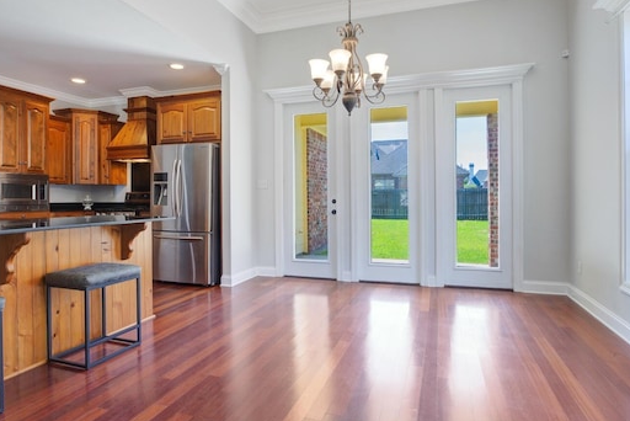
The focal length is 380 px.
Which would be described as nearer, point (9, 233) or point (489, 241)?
point (9, 233)

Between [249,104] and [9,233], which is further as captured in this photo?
[249,104]

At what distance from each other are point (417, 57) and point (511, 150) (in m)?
1.44

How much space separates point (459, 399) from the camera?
6.45 ft

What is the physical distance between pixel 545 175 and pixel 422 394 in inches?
114

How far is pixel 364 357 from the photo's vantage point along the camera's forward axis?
248 centimetres

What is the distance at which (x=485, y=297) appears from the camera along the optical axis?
3.85 m

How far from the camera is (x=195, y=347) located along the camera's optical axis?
2683 millimetres

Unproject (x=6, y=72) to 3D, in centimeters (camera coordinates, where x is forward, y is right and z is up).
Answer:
(472, -380, 171)

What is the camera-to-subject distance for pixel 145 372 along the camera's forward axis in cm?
232

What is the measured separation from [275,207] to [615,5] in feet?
12.2

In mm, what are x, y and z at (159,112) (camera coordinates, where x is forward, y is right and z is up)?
(4950, -2015, 1274)

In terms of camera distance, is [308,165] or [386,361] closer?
[386,361]

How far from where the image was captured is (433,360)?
7.99 feet

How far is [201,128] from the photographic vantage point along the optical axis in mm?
4688

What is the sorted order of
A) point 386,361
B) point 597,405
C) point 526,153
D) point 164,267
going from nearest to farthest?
point 597,405
point 386,361
point 526,153
point 164,267

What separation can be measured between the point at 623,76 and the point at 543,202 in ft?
4.98

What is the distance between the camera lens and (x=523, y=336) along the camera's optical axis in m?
2.80

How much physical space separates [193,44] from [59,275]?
2.44m

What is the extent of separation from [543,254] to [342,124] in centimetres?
257

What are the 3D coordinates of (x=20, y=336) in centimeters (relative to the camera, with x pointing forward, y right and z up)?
(235, -177, -75)

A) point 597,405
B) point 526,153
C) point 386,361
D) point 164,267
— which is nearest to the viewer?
point 597,405

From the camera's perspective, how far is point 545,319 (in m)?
3.17
